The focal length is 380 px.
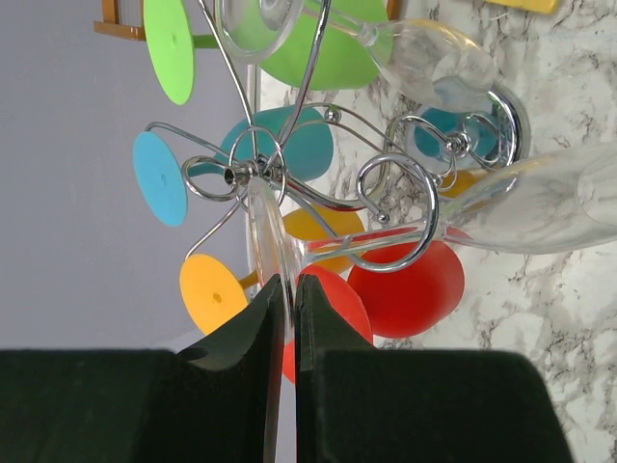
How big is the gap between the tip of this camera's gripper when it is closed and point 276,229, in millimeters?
24

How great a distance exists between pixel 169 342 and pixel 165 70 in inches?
24.88

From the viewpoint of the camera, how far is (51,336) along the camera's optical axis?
59.7 centimetres

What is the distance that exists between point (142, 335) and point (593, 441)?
28.03 inches

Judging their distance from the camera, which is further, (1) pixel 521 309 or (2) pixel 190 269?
(1) pixel 521 309

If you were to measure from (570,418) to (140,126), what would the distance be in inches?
28.39

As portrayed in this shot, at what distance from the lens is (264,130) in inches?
8.91

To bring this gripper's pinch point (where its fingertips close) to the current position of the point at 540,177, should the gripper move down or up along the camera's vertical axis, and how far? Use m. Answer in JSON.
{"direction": "up", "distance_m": 0.049}

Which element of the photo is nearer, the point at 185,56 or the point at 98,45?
the point at 185,56

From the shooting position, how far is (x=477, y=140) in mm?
431

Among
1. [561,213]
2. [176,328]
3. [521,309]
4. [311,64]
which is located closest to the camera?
[311,64]

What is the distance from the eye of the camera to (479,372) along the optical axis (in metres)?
0.03

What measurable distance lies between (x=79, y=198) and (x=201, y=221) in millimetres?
221

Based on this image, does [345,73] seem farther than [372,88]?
No

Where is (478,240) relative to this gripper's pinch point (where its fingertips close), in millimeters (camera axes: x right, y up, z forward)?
(96, 16, 53)

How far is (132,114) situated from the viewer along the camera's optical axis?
1.933ft

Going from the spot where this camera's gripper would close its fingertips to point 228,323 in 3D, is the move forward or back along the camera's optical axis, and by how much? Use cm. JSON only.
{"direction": "back", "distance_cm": 5.4}

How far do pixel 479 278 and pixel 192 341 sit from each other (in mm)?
565

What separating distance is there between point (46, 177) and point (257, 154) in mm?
451

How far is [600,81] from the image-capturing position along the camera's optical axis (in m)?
0.36

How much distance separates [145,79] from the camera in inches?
23.10

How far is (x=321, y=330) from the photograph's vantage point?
89 millimetres

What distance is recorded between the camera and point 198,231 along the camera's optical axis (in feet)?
2.44

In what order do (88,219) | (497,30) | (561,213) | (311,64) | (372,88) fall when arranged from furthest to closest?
(88,219) > (372,88) > (497,30) > (561,213) > (311,64)

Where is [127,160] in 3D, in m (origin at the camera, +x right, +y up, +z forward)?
(-0.297, 0.122, 0.606)

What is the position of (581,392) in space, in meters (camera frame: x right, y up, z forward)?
(0.311, -0.179, 0.431)

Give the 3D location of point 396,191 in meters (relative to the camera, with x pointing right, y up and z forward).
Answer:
(0.121, 0.064, 0.539)
